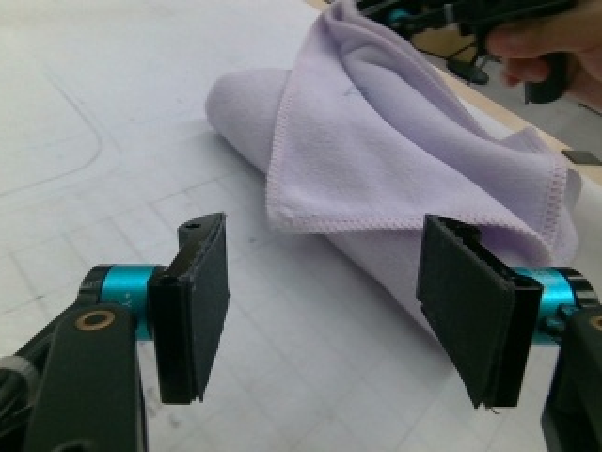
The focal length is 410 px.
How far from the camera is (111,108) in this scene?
0.757 feet

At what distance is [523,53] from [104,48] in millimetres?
276

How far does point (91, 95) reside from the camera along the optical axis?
0.233m

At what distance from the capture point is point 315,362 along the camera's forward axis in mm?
157

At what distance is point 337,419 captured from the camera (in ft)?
0.475

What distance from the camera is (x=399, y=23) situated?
24.9 centimetres

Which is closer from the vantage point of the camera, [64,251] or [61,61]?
[64,251]

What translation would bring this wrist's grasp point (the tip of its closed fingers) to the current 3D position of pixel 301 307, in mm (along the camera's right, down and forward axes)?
(-5, 27, 60)

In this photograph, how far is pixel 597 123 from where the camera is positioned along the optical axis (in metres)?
2.561

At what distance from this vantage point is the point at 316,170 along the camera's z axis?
0.582 ft

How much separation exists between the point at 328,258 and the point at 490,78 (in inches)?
107.17

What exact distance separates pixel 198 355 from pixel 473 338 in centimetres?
5.4

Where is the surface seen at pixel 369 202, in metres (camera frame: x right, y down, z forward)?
(0.028, -0.010, 0.170)

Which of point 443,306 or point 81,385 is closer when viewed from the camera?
point 81,385

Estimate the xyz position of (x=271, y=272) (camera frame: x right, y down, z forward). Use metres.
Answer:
(-0.013, 0.021, 0.182)

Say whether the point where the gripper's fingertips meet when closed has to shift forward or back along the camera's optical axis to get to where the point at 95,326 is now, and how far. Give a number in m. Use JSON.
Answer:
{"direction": "back", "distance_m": 0.050}

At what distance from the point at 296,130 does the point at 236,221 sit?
0.169ft

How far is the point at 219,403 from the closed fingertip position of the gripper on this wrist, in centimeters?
6.5

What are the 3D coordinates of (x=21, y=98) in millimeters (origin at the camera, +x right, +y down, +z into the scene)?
(-151, -69, 213)

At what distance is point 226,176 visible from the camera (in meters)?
0.218

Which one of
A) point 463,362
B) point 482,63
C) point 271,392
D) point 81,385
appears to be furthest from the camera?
point 482,63

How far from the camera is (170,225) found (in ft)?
0.601

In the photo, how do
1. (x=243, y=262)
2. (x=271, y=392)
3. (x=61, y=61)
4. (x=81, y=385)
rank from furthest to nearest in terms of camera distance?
(x=61, y=61) → (x=243, y=262) → (x=271, y=392) → (x=81, y=385)

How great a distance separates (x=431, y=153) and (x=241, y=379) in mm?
140

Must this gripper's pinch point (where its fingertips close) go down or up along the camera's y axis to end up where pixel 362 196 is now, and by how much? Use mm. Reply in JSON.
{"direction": "up", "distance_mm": 20}

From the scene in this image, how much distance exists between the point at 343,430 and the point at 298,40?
13.72 inches

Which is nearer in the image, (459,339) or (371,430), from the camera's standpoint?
(459,339)
